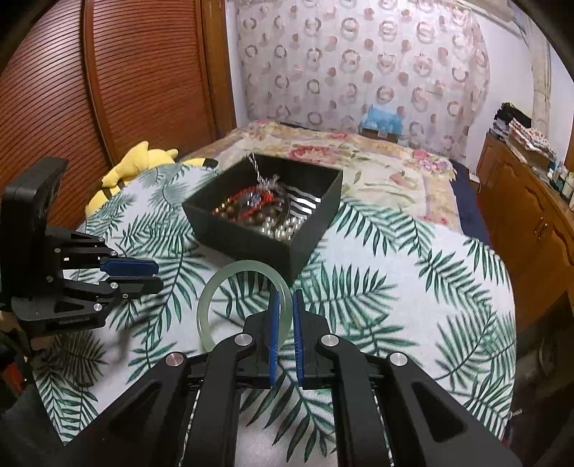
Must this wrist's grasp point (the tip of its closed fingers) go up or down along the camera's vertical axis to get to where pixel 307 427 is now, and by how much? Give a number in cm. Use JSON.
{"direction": "down", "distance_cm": 9.5}

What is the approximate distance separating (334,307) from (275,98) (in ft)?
7.191

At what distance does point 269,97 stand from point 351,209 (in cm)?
209.7

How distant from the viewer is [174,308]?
18.9 centimetres

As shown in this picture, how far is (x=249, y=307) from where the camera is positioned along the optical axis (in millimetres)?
189

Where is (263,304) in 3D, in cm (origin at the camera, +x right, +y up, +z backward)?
(-2.0, -5.4, -19.0)

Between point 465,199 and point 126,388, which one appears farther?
point 465,199

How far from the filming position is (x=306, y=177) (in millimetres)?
259

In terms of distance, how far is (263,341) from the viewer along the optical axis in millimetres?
81

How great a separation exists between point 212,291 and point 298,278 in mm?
86

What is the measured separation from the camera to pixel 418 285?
0.619ft

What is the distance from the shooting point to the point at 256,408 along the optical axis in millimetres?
128

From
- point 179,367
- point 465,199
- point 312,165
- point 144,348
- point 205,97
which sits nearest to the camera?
point 179,367

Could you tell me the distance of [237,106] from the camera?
2008mm

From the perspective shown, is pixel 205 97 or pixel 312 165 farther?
pixel 205 97

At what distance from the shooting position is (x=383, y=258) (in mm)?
215

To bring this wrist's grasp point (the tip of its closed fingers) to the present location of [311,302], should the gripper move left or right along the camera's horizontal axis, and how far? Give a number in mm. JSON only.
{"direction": "right", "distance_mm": 22}

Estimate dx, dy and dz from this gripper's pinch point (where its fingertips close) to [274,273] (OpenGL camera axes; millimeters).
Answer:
(-9, 16, -18)

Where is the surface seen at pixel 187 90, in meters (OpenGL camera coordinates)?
(-0.550, 0.850, -0.932)

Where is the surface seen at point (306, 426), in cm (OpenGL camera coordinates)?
(1.5, -13.0, -11.7)

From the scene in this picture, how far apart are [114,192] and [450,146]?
2.233 metres

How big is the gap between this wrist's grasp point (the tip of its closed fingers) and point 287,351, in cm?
5.8

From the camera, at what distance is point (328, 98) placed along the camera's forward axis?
163.8 cm

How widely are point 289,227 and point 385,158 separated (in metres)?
1.026

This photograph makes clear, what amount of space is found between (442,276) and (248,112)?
2392mm

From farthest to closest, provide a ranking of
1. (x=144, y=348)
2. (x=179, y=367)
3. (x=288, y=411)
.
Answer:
(x=144, y=348) → (x=288, y=411) → (x=179, y=367)

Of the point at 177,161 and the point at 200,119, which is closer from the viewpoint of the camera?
the point at 177,161
